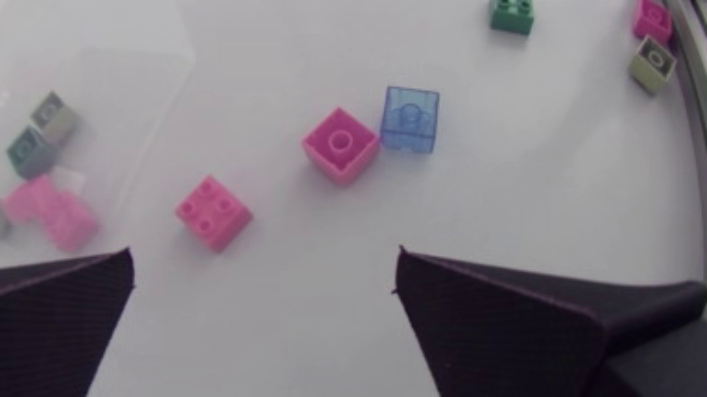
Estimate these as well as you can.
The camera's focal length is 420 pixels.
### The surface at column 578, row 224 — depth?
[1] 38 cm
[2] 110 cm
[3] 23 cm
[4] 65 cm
3

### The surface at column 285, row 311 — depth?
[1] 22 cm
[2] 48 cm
1

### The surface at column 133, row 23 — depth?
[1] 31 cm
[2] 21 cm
2

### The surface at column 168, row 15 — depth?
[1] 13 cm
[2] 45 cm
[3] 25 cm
3

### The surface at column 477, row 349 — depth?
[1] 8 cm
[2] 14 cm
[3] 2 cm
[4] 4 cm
1

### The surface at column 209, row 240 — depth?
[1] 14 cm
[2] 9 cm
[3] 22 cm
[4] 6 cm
3

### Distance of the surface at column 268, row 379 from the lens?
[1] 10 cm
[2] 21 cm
2

